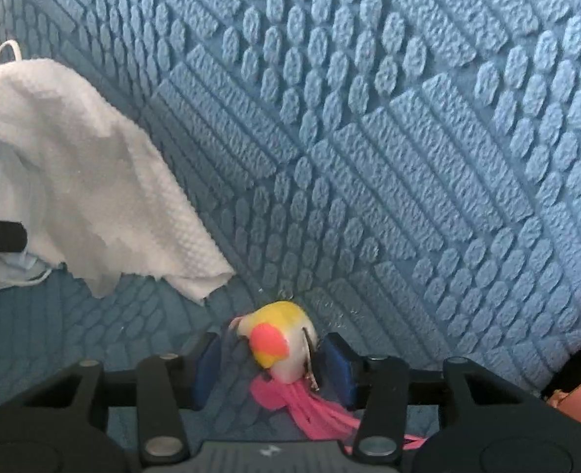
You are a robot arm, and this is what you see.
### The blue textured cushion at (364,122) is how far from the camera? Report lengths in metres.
0.123 m

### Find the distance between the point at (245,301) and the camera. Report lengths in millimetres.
184 mm

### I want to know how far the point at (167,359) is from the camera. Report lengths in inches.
3.5 in

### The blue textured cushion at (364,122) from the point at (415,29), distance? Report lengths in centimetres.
3.8 cm

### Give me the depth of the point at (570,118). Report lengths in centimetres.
8.7 cm

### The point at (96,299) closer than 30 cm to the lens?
Yes

